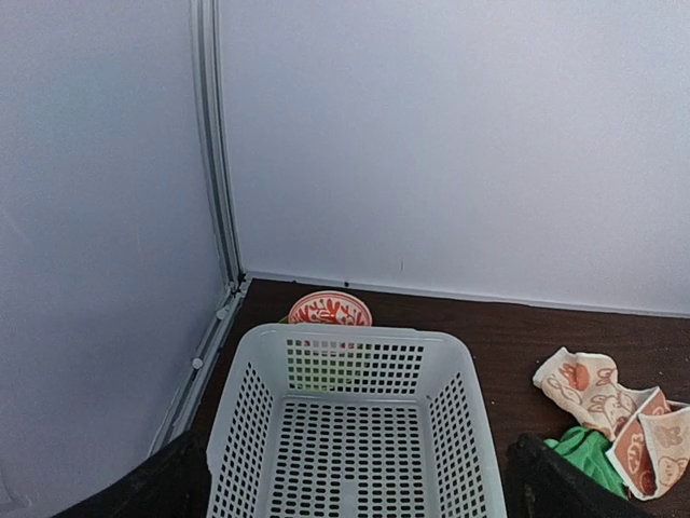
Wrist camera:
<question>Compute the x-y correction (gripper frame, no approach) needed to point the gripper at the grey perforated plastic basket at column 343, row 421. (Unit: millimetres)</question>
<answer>left 17 millimetres, down 263 millimetres</answer>
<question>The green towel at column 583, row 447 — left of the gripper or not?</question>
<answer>no</answer>
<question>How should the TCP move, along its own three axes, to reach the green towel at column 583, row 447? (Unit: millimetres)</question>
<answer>right 286 millimetres, down 264 millimetres, forward 173 millimetres</answer>
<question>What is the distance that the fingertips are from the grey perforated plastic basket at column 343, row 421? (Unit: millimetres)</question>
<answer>approx. 363 millimetres</answer>
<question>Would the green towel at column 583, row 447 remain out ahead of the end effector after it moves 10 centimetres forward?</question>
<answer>yes</answer>
